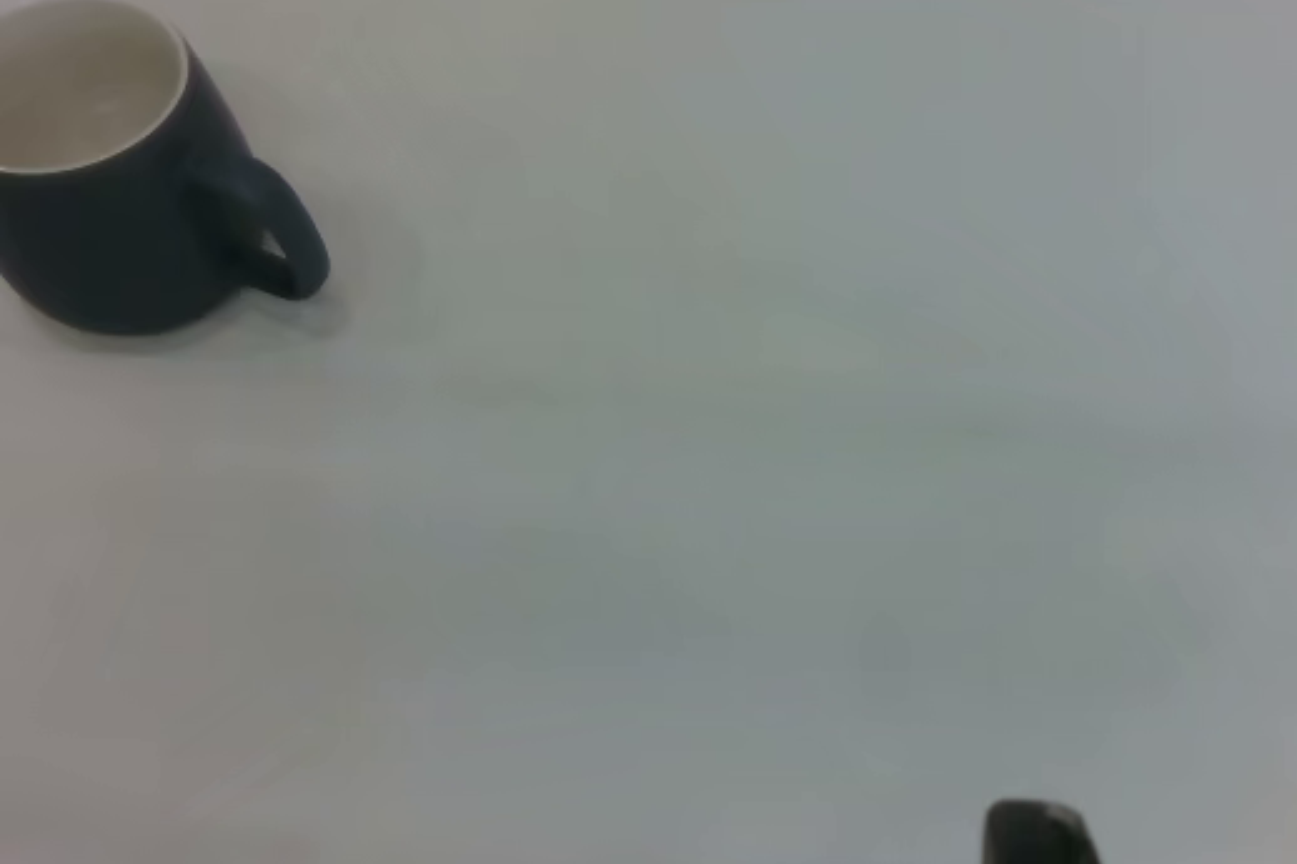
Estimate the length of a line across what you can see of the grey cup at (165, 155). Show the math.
Real size ≈ 10.9 cm
Endpoints: (165, 26), (165, 331)
Size in pixels = 331 − 26 = 305 px
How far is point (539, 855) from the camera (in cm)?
47.0
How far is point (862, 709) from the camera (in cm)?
49.4
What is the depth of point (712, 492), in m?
0.532
